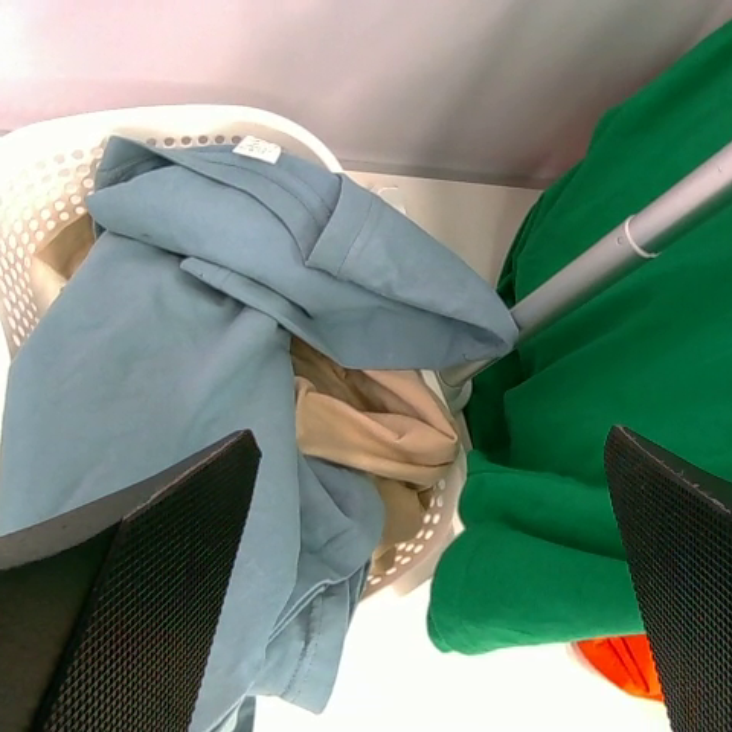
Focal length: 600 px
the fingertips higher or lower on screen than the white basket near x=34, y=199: Lower
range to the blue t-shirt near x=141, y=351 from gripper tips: 24cm
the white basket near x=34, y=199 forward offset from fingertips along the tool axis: 25cm
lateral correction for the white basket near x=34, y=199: Left
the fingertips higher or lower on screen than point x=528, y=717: Higher
